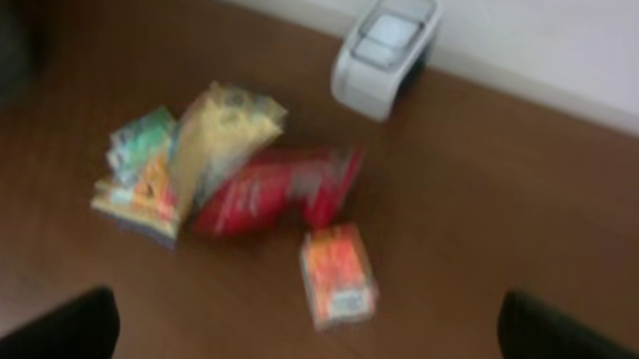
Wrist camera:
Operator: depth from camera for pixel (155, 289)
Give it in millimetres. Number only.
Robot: 389
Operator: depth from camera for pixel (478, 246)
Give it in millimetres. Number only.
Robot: 405
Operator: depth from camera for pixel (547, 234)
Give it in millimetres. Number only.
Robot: 411
